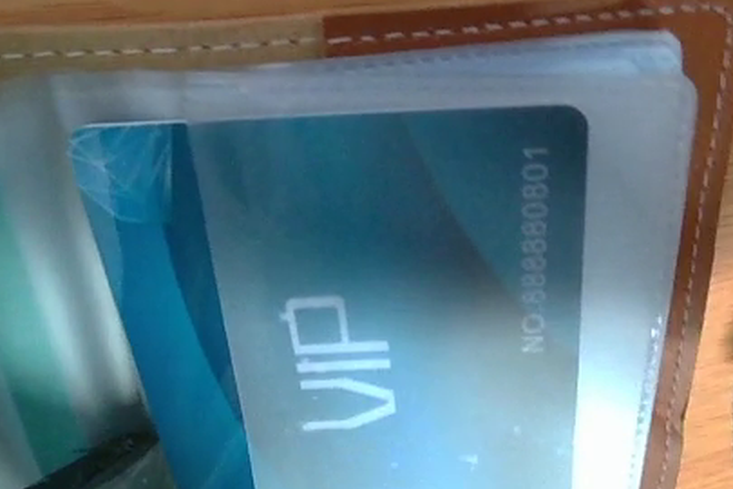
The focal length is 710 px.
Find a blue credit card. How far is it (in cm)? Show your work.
Pixel: (346, 292)
Endpoints: (144, 386), (578, 365)
Span in pixels = sqrt((578 - 144)**2 + (386 - 365)**2) = 435 px
True span ~ 5.5 cm
Distance from the camera = focal length * true span / span in pixels = 710 * 5.5 / 435 = 9.0 cm
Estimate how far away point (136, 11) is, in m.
0.074
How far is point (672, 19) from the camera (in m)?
0.095
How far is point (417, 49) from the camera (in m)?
0.083
